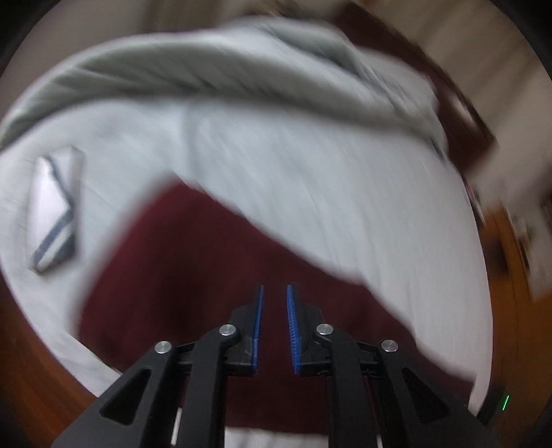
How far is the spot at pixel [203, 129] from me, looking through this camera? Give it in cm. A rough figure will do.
From the lens, the spot at pixel [203, 129] is about 28 cm away.
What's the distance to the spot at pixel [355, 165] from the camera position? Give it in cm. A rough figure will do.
The spot at pixel [355, 165] appears at a camera distance of 46 cm.
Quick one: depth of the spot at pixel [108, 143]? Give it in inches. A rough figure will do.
The spot at pixel [108, 143] is at a depth of 7 in.
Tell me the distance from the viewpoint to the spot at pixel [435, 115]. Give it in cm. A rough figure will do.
In this image, the depth of the spot at pixel [435, 115] is roughly 82 cm.
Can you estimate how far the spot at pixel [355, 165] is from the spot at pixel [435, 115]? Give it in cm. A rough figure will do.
distance from the spot at pixel [435, 115] to the spot at pixel [355, 165] is roughly 100 cm
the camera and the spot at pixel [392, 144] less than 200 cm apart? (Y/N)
Y
